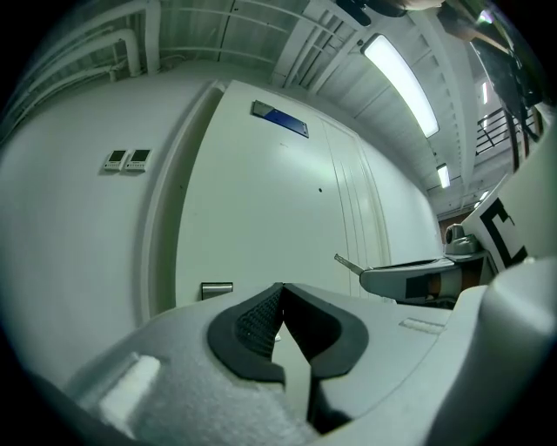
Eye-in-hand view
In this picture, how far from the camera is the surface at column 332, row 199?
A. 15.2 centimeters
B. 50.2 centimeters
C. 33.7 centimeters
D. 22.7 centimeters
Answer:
B.
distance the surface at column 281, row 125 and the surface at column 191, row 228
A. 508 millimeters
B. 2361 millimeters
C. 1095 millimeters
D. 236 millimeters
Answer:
A.
